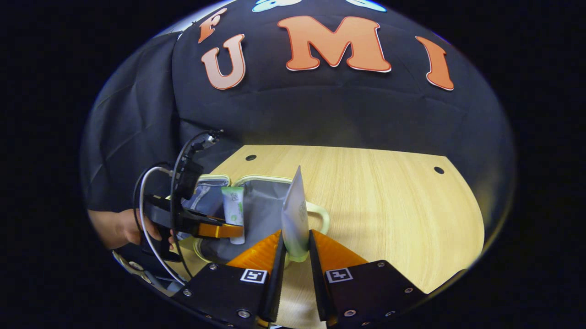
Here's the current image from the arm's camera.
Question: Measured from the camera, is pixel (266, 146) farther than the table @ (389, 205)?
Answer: yes

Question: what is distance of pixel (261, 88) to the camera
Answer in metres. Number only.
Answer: 0.510

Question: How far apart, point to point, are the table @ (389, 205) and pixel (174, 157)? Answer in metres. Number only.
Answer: 1.157

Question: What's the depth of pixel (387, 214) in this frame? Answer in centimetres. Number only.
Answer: 33.0

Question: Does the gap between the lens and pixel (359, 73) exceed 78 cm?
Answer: no

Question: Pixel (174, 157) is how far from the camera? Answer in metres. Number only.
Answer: 0.734

